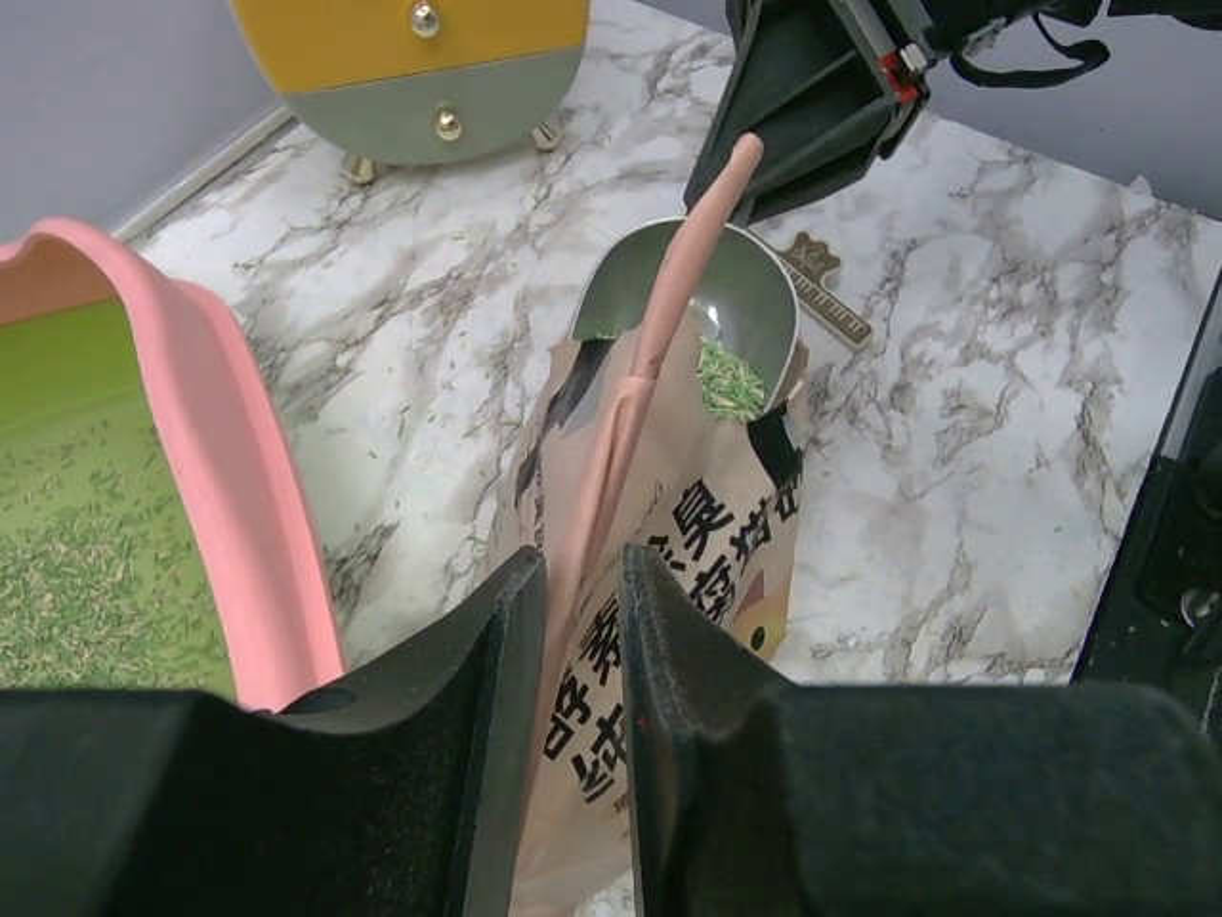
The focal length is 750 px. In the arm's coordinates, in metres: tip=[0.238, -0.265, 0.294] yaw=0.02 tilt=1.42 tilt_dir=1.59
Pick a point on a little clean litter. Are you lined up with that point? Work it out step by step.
Little clean litter: pixel (730, 379)
Going straight down, the gripper lands at: (582, 572)
Error right in the image ~ 0.049 m
Error up in the image ~ 0.106 m
Image right, in the arm's axes = (cos(yaw), sin(yaw)) = (cos(0.02), sin(0.02)) = (1.000, 0.020)
Image up, in the arm's axes = (-sin(yaw), cos(yaw)) = (-0.020, 1.000)
Move = error right * image right + error up * image up = 0.049 * (1.000, 0.020) + 0.106 * (-0.020, 1.000) = (0.047, 0.107) m
Target = tip + move = (0.238, -0.265) + (0.047, 0.107) = (0.285, -0.158) m
Distance to move = sqrt(0.047**2 + 0.107**2) = 0.117 m
Lined up (within 0.02 m)? 0.117 >= 0.02, so no
